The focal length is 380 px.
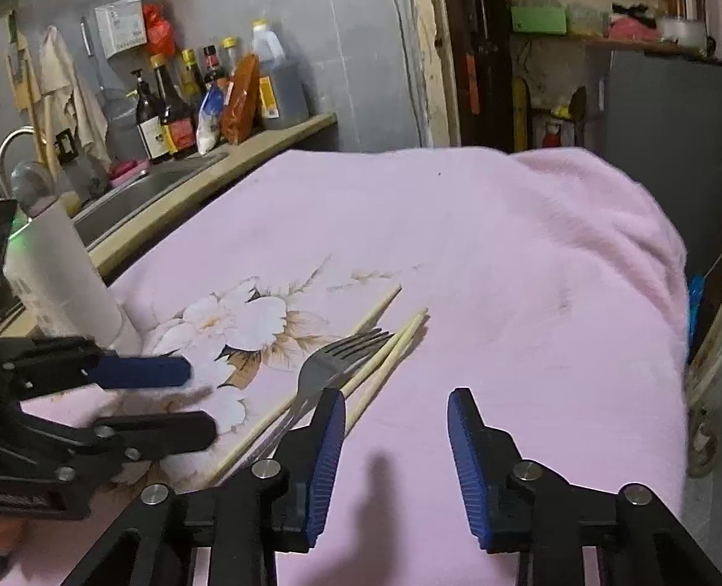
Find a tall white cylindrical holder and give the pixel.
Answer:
[64,284]

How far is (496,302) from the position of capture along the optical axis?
21.4 cm

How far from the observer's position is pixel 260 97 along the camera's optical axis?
0.714 metres

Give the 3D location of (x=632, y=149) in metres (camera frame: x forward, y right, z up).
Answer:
(0.760, 0.713, 0.392)

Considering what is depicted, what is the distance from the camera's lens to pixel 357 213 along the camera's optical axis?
33.5 centimetres

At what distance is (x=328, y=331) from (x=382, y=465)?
9.8cm

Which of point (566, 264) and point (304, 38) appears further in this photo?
point (304, 38)

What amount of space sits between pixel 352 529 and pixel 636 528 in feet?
0.364

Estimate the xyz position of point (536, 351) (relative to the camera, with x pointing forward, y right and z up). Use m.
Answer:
(0.177, 0.089, -0.030)

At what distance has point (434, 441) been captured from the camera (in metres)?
0.155

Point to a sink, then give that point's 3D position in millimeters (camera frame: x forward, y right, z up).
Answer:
(150,186), at (790, -516, 259)

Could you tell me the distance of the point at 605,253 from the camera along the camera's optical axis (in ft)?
0.696

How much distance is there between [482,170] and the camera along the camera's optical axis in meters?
0.334

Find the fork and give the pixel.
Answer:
[334,358]

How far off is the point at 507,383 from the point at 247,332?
0.163 metres

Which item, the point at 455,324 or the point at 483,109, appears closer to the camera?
the point at 455,324

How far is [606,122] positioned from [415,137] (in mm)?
550

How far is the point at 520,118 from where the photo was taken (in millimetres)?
1471

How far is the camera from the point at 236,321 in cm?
25.2

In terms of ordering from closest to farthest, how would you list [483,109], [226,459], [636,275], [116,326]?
[226,459]
[636,275]
[116,326]
[483,109]
